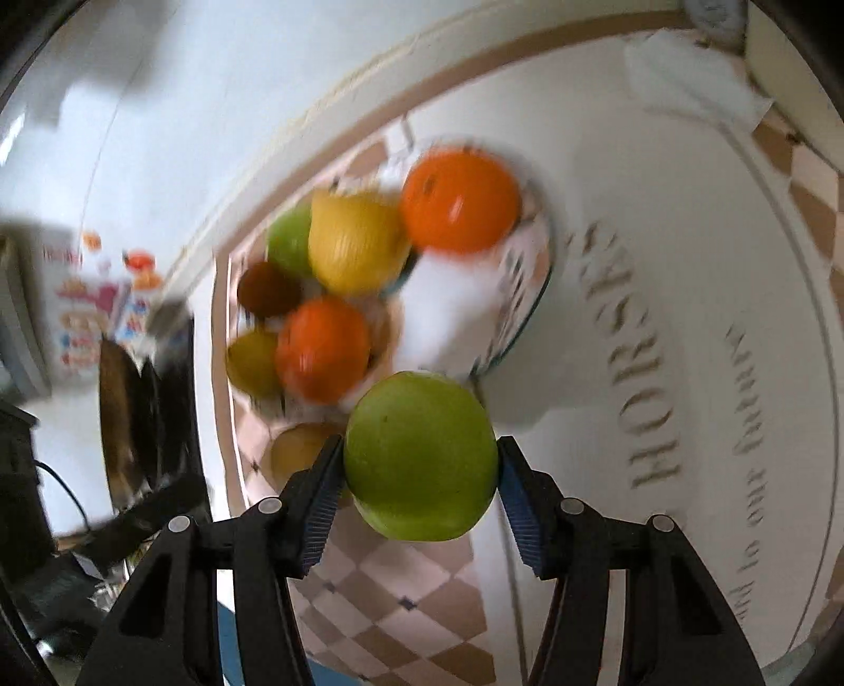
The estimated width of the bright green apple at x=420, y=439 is 0.05 m.
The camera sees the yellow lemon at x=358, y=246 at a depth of 0.16 m.
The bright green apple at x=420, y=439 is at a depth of 0.09 m.
